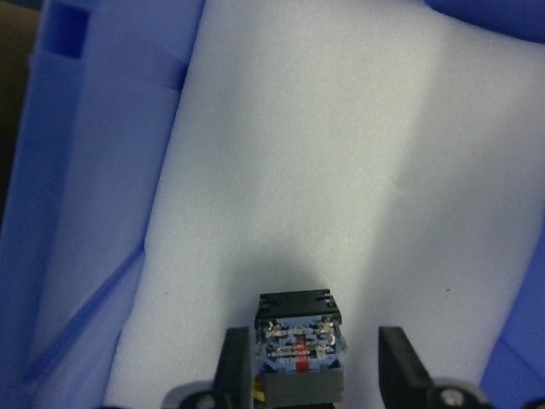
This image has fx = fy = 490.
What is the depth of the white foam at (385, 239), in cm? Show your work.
Physical size ~ 17.1 cm
Endpoints: (163, 172), (520, 281)
Size in pixels = sqrt((520 - 163)**2 + (281 - 172)**2) = 373 px
Depth = focal length * physical size / size in pixels = 490 * 17.1 / 373 = 22.5 cm
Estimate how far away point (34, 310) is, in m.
0.110
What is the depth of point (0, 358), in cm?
11.0
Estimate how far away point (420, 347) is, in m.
0.232
